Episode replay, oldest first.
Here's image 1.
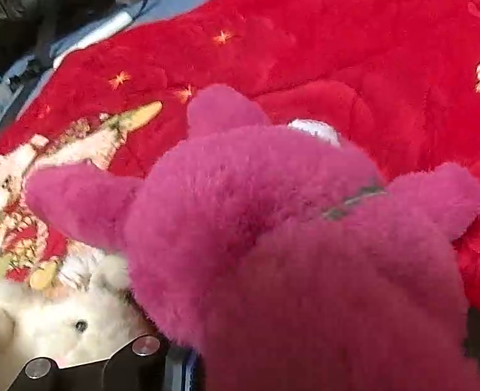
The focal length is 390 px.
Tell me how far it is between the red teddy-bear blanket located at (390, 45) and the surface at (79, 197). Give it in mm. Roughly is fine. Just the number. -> 246
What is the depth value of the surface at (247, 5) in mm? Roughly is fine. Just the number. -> 407
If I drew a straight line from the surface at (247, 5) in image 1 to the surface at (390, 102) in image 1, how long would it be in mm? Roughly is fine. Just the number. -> 253
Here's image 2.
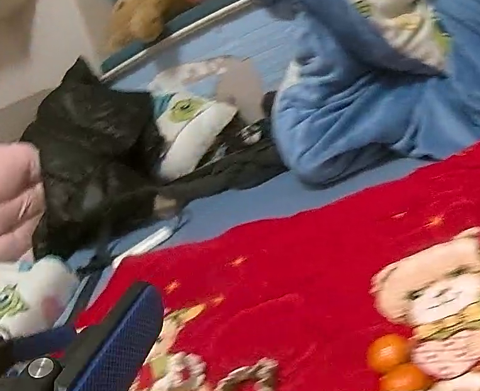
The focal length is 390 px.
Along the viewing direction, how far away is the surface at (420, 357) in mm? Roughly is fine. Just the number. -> 310
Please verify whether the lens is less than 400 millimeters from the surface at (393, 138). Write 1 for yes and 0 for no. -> 0
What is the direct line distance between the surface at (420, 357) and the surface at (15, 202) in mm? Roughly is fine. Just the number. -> 1191
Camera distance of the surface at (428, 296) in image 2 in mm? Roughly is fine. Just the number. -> 372
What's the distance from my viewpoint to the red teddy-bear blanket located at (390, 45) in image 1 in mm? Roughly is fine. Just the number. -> 269
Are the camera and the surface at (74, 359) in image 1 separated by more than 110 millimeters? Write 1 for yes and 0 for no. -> 1
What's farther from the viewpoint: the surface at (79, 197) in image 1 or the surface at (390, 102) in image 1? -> surface at (390, 102) in image 1
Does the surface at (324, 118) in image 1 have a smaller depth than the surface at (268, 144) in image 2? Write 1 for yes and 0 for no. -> 1
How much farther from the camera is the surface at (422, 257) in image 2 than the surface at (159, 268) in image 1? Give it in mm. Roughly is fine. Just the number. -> 344
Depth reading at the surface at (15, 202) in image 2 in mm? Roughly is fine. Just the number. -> 1094
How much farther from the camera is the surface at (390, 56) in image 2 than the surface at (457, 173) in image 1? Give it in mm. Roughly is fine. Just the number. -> 508
